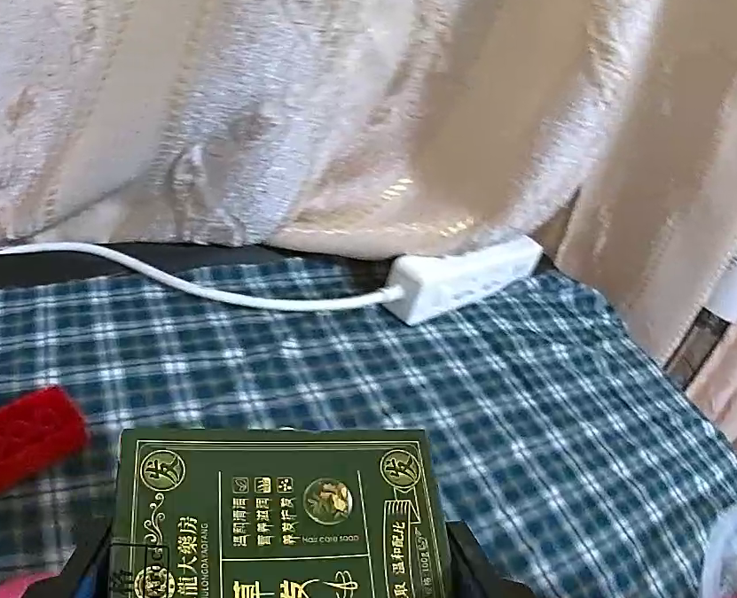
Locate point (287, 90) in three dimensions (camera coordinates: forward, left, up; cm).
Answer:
(29.7, 4.2, 12.1)

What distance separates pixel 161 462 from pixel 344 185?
356 mm

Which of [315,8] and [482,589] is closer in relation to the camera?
[482,589]

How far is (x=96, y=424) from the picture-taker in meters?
0.252

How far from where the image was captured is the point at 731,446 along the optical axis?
401 mm

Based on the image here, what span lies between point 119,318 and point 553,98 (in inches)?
13.03

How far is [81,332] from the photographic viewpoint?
30.4 centimetres

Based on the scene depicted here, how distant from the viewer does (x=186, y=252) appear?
0.393 metres

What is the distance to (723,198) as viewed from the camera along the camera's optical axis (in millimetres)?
497

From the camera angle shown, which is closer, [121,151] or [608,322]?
[121,151]

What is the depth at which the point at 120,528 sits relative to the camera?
8.2 centimetres

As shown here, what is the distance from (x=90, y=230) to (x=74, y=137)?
8.5 centimetres

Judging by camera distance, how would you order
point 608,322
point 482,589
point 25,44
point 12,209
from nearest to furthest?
1. point 482,589
2. point 25,44
3. point 12,209
4. point 608,322

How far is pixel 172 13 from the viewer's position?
0.876 feet

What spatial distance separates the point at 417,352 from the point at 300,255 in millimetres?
124

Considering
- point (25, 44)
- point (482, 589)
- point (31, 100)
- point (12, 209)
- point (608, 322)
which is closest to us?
point (482, 589)

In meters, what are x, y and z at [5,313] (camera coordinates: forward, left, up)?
(0.299, 0.233, -0.002)

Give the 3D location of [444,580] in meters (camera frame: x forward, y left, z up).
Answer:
(0.092, -0.016, -0.052)

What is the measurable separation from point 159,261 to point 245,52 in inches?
6.94

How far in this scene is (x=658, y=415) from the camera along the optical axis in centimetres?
40.0

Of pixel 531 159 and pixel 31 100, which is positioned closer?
pixel 31 100

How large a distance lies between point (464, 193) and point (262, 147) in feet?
0.521

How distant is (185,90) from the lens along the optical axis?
0.912 feet
